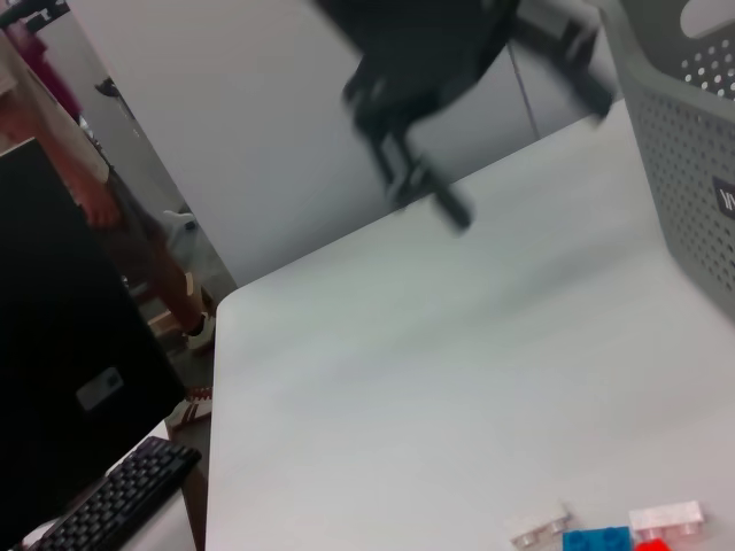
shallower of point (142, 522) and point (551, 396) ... Point (551, 396).
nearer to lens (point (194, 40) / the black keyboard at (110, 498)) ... Point (194, 40).
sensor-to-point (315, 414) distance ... 51.6 cm.
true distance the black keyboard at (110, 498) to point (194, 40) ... 55.0 cm.
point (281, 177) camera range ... 76.9 cm.
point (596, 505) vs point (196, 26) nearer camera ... Point (596, 505).
